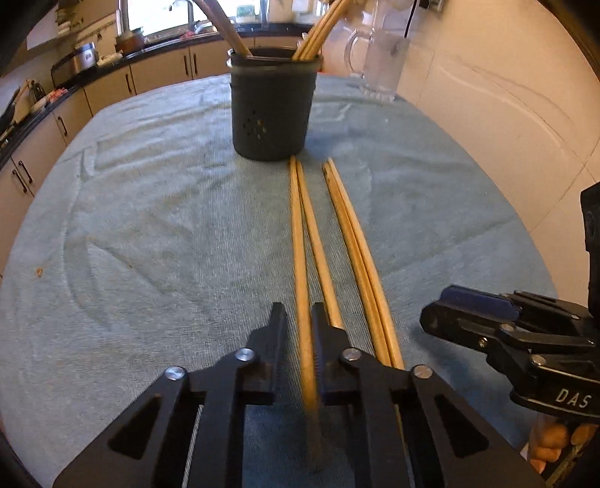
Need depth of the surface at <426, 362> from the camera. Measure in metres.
Its depth is about 0.117 metres.

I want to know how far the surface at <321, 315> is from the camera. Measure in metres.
Roughly 0.111 metres.

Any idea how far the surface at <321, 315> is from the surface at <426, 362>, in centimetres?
Estimated: 8.0 centimetres.

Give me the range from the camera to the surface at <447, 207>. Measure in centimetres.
The camera is 20.1 centimetres from the surface at <447, 207>.

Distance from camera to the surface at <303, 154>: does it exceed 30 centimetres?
no

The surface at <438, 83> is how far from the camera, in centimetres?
Approximately 39.2 centimetres.

